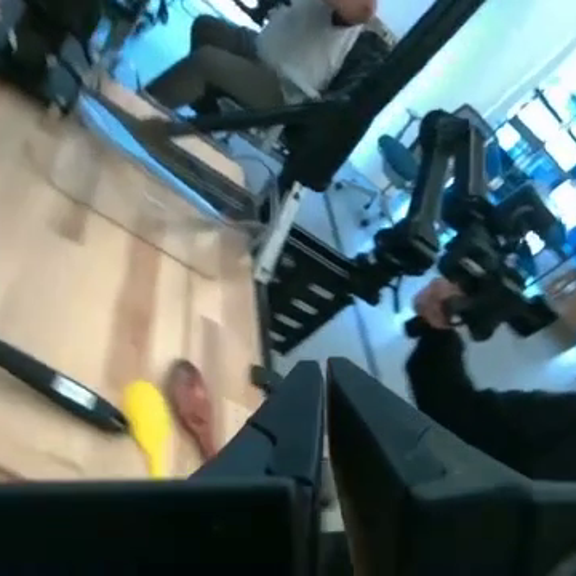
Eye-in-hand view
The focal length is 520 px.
- Quick one: is the yellow spoon at 146,410 under 2 cm wide? True or false?
- false
- In the real world, how long is the yellow spoon at 146,410 in cm?
- Looks like 8.0 cm.
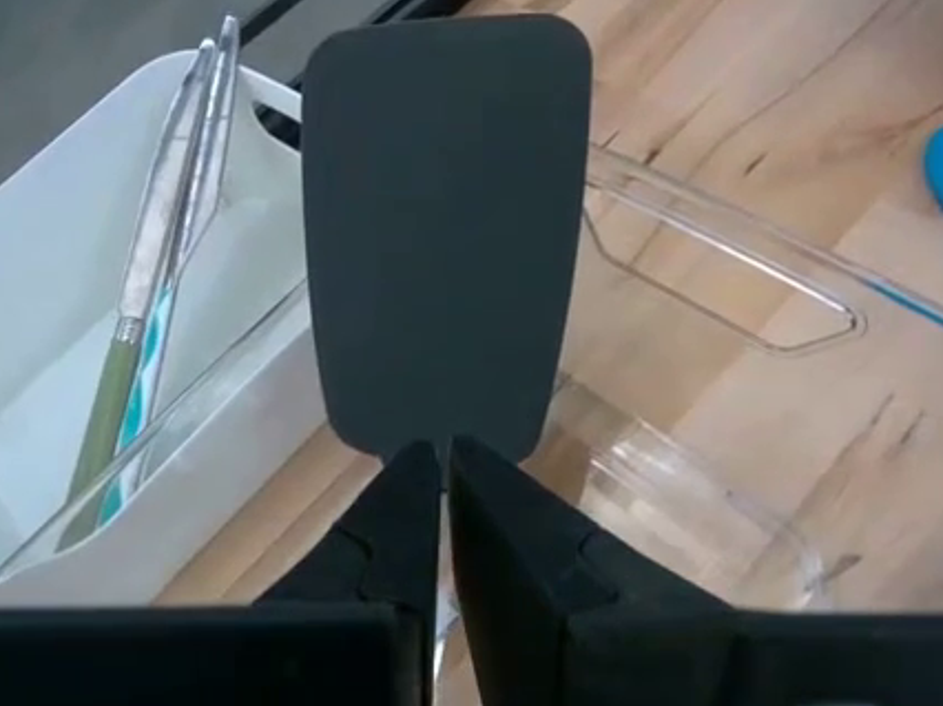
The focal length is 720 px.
- Quick one: is the black spatula at 443,98 under 16 cm wide? True or false?
- true
- In the real world, how long is the black spatula at 443,98 in cm?
- Looks like 10.8 cm.
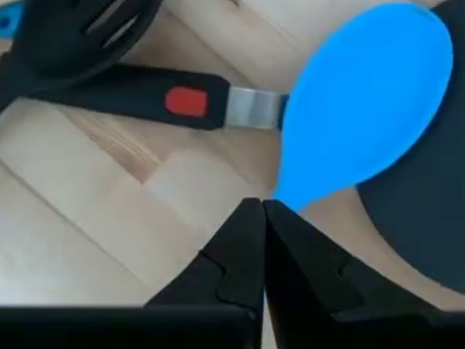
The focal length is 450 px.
- Quick one: is the blue silicone spoon at 372,84 under 3.9 cm wide? True or false?
- false
- In the real world, how long is the blue silicone spoon at 372,84 in cm?
- Looks like 9.7 cm.
